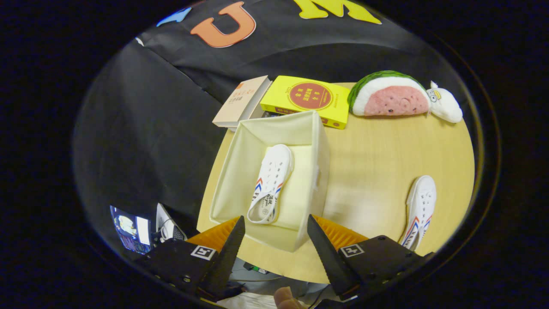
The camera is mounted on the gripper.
### ok so the cream fabric storage box at (x=319, y=141) and the round wooden table at (x=378, y=154), which one is further away from the camera in this shot
A: the round wooden table B: the cream fabric storage box
A: the round wooden table

### What's the range from the camera to the surface at (x=332, y=250)?
A: 7.0 centimetres B: 3.5 centimetres C: 0.9 centimetres D: 1.7 centimetres
A: 7.0 centimetres

### From the camera's viewpoint, is the surface at (x=233, y=116) closer in than the surface at (x=235, y=221)?
A: No B: Yes
A: No

### Say the depth of the surface at (x=188, y=118).
A: 132.8 centimetres B: 69.4 centimetres C: 19.0 centimetres D: 36.3 centimetres
B: 69.4 centimetres

### What's the distance to the surface at (x=288, y=92) from the camera position?
A: 38.8 centimetres B: 25.4 centimetres C: 59.5 centimetres
A: 38.8 centimetres

### please estimate depth for the surface at (x=213, y=142)
A: 141.9 centimetres B: 87.8 centimetres
B: 87.8 centimetres

### The surface at (x=188, y=118) is how far from the cream fabric storage box at (x=319, y=141)?
A: 170.1 centimetres B: 719.6 centimetres C: 82.7 centimetres D: 349.9 centimetres
C: 82.7 centimetres

